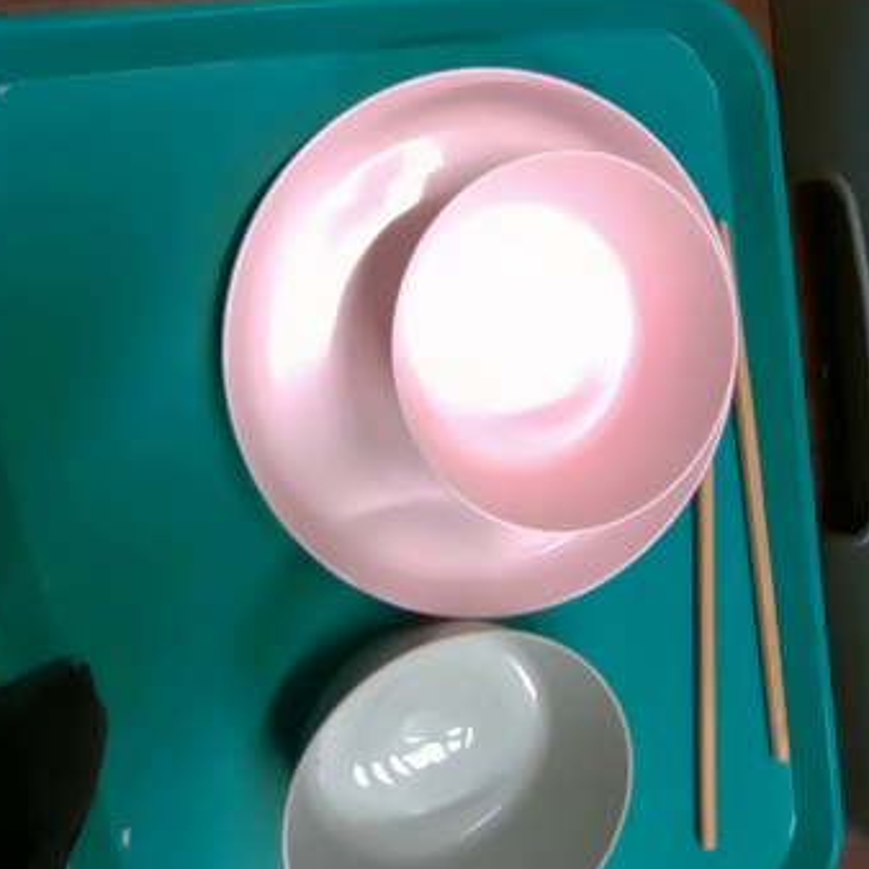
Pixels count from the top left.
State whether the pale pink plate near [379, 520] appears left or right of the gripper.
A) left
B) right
A
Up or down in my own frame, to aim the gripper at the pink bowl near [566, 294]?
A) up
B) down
B
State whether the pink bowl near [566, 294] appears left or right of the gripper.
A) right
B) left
A
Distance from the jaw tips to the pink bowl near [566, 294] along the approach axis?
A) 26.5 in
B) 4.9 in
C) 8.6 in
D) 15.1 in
C
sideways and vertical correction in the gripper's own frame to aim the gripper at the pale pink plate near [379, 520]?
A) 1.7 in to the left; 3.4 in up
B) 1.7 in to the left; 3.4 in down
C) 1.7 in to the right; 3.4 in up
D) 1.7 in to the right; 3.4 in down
B
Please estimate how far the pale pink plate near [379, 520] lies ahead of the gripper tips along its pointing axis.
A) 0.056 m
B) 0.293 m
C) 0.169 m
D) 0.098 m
C
